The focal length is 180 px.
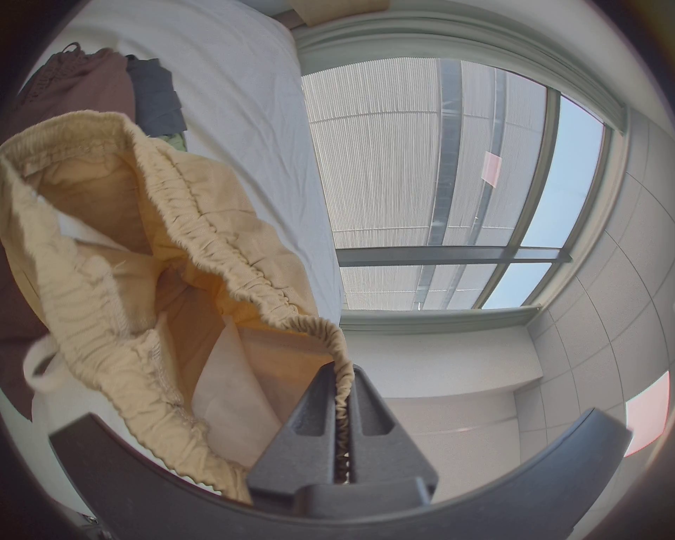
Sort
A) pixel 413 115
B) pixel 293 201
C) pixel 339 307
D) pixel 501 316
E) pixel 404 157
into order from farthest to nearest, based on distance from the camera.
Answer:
1. pixel 501 316
2. pixel 339 307
3. pixel 404 157
4. pixel 413 115
5. pixel 293 201

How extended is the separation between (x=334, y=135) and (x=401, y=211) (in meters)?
0.713

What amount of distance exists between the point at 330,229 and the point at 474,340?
225.9cm

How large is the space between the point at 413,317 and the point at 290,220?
173.6 cm

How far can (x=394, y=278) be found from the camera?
5.544ft

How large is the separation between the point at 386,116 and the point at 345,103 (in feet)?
0.830

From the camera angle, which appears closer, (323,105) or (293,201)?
(293,201)

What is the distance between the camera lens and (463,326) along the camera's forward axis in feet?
6.256

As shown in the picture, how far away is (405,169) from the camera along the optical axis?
107.6 centimetres

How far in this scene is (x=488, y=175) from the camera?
38.04 inches

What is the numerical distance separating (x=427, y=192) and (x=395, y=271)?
0.744m

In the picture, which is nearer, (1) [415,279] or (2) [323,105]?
(2) [323,105]

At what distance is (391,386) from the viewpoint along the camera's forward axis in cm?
175.1

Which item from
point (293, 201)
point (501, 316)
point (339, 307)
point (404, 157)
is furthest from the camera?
point (501, 316)

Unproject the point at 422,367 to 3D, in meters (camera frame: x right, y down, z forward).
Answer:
(0.989, 1.119, 1.830)

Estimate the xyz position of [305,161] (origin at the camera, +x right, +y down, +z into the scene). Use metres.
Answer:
(-0.151, -0.524, 0.795)

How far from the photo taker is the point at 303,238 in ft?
2.578

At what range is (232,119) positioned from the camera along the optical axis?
311 mm

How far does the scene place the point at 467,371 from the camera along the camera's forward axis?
168.7 centimetres

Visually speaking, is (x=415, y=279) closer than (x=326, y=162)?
No

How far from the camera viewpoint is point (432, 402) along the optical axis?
1.621 meters

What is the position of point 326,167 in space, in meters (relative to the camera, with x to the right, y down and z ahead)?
(-0.068, -0.694, 1.131)

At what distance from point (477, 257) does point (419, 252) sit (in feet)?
1.733
